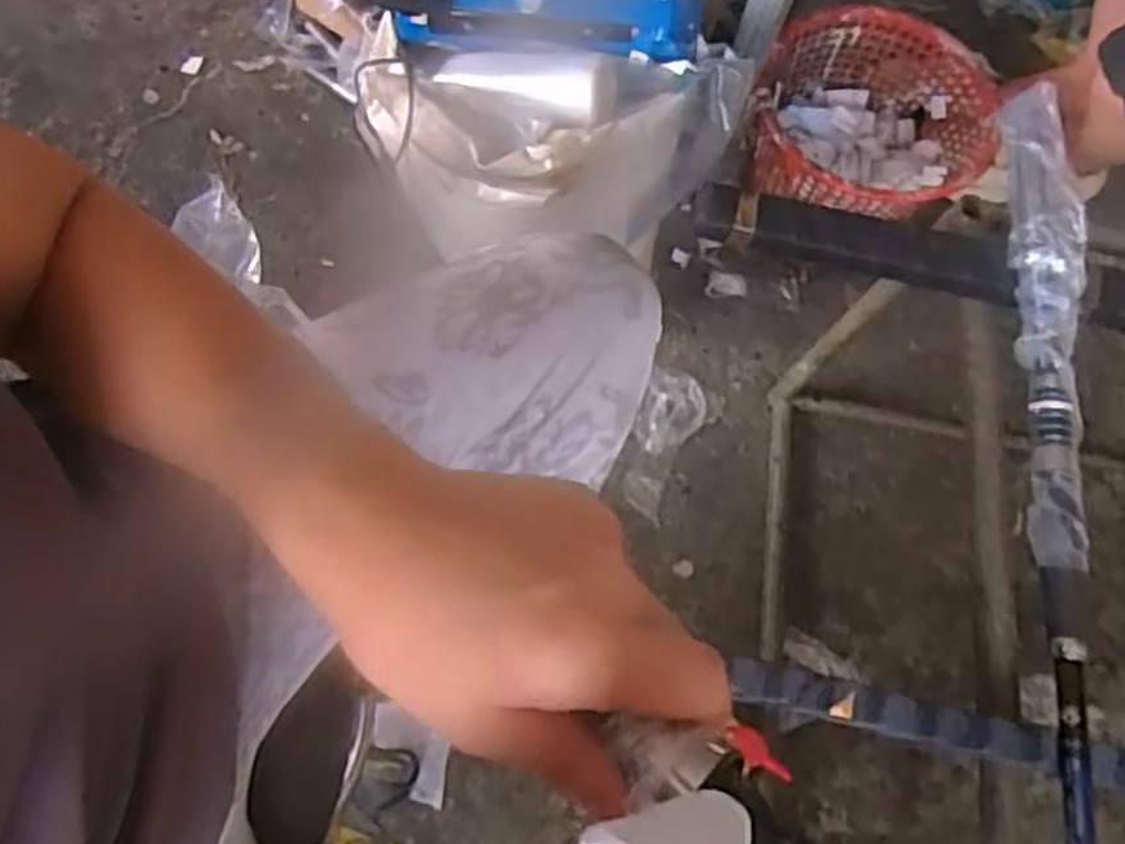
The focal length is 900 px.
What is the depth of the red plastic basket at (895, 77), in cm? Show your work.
Edge pixels: (750, 112), (999, 112)
Actual span ≈ 30.8 cm
Span in pixels = 999 - 750 = 249 px
Distance from the camera = focal length · actual span / span in pixels = 900 · 30.8 / 249 = 111.3 cm
